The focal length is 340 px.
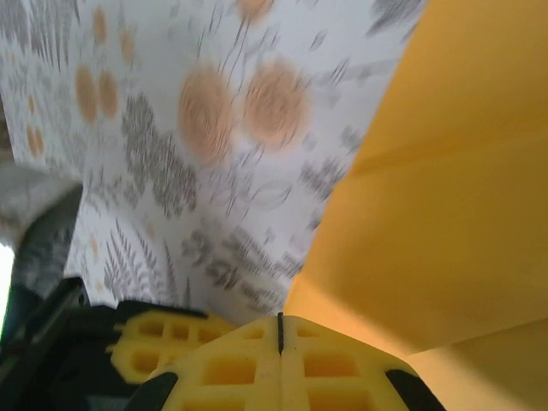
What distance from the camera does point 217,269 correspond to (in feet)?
0.53

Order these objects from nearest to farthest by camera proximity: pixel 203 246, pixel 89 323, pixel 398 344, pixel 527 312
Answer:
pixel 527 312 → pixel 398 344 → pixel 89 323 → pixel 203 246

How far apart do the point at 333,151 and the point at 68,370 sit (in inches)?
4.51

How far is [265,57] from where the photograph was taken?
0.11 meters

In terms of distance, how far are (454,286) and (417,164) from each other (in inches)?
1.22

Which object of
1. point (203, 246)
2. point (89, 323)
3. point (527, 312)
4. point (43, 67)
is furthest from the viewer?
point (43, 67)

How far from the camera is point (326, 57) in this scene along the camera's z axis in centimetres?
9.7

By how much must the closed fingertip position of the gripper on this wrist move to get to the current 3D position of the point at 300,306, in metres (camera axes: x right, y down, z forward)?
(0.008, 0.002, 0.030)

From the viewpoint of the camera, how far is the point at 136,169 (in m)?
0.20

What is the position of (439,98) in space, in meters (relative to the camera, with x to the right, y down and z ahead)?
(0.038, -0.025, 0.078)

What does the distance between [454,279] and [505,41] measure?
5.3 cm

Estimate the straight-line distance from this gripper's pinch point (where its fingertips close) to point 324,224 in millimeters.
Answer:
36

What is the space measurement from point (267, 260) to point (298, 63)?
2.88 inches

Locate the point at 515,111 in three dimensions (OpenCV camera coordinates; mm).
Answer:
(50, -19, 68)

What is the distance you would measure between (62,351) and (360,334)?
106 millimetres

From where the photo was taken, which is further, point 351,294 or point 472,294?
point 351,294

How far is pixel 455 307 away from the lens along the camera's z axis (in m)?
0.08

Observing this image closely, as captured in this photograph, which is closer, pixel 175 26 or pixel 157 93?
pixel 175 26

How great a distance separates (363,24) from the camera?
0.287 feet

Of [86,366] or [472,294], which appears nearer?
[472,294]

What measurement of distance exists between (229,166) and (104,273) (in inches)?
8.56

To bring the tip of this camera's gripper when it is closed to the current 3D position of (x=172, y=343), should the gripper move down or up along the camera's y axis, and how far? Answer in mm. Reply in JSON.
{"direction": "down", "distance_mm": 19}

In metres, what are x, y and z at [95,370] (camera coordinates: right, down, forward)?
(-0.062, 0.056, 0.112)

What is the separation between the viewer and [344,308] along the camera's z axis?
0.11m

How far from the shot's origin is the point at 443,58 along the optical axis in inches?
2.98

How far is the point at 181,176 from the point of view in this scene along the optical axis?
0.549 feet

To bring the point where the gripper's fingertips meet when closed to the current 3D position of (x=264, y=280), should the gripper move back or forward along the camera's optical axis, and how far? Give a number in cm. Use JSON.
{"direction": "forward", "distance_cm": 4.4}
